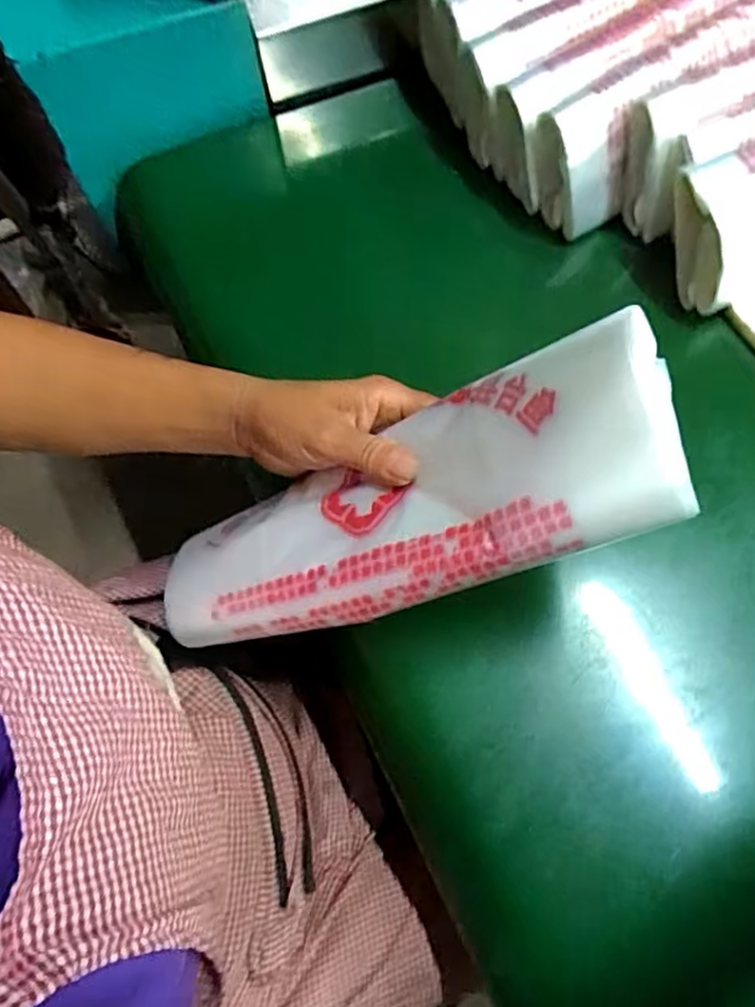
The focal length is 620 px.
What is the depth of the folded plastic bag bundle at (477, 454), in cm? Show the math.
Opposite edges: (165, 583), (677, 417)
Physical size ≈ 27.8 cm
Size in the image = √((677 - 165)² + (583 - 417)²) = 538 px
Depth = focal length × physical size / size in the image = 620 × 27.8 / 538 = 32.0 cm
